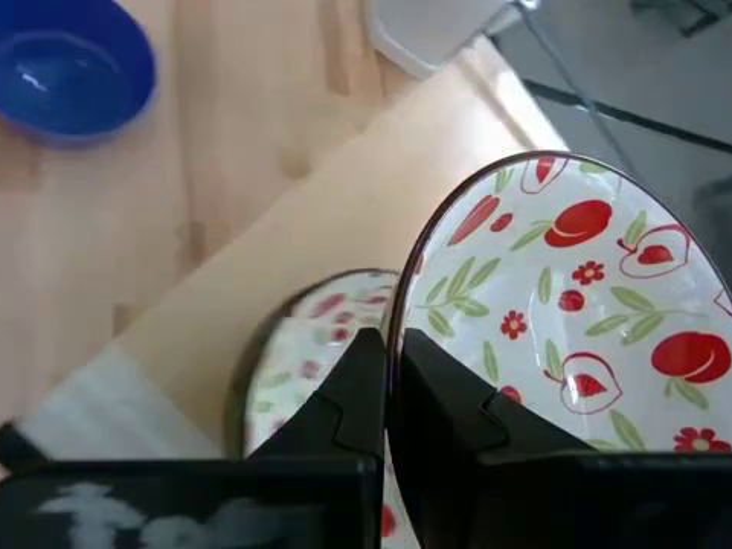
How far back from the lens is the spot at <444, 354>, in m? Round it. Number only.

0.09

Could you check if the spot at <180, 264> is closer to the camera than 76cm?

Yes.

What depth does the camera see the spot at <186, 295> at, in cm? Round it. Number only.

23

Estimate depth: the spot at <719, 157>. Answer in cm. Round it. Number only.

326

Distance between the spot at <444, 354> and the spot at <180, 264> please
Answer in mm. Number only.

327

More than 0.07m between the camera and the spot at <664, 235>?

Yes.

